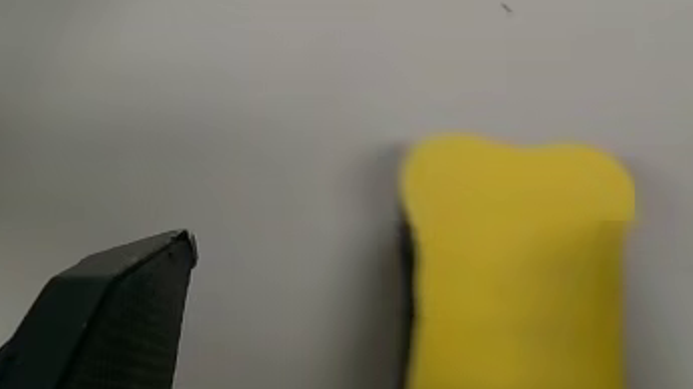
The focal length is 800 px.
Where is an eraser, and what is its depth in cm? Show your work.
Location: (515, 359)
Endpoints: (406, 359), (626, 374)
Size in pixels = sqrt((626 - 406)^2 + (374 - 359)^2) = 221 px
True size ≈ 3.3 cm
Depth = focal length * true size / size in pixels = 800 * 3.3 / 221 = 11.9 cm
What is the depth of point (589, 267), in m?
0.127
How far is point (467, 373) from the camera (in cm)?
11.8
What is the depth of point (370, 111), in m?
0.156
